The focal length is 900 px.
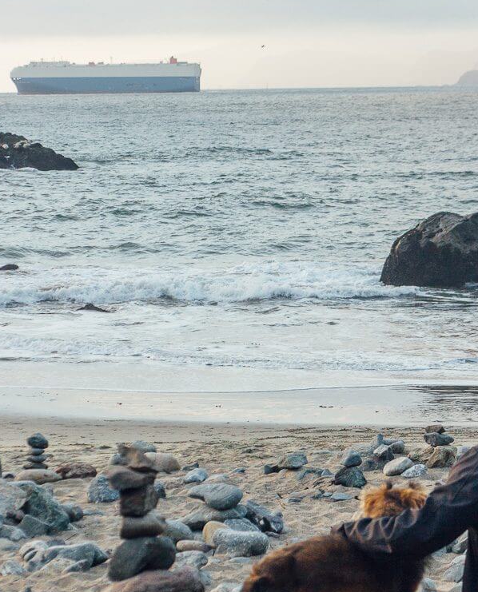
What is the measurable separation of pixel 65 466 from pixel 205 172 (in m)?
39.4

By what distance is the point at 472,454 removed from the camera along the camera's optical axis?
2.57m

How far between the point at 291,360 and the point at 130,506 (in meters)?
9.10

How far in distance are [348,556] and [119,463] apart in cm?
98

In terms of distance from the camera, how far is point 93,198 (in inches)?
1434

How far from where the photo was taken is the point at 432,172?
44235 millimetres

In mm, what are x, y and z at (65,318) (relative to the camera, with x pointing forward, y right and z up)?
(15816, -3040, -393)

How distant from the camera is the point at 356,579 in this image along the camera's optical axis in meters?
2.74

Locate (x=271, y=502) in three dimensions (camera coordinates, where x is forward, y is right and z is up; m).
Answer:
(6.41, 0.23, -1.49)

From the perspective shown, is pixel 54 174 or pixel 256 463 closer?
pixel 256 463

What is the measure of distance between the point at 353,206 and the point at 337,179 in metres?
8.62

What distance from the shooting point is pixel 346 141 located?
62.7m

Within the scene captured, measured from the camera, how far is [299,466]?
715cm

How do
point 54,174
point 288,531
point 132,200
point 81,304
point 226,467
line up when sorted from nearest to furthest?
point 288,531 → point 226,467 → point 81,304 → point 132,200 → point 54,174

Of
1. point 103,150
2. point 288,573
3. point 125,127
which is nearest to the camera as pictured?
point 288,573

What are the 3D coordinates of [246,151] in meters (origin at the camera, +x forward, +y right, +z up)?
(56.64, 0.49, 9.11)

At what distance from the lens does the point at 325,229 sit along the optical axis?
2885 centimetres

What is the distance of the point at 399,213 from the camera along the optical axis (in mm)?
31995

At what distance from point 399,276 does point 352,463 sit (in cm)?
1319

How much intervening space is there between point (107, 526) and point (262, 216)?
26699mm

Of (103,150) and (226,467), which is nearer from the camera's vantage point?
(226,467)

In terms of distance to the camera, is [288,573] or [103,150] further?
[103,150]

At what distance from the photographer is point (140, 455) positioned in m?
3.05
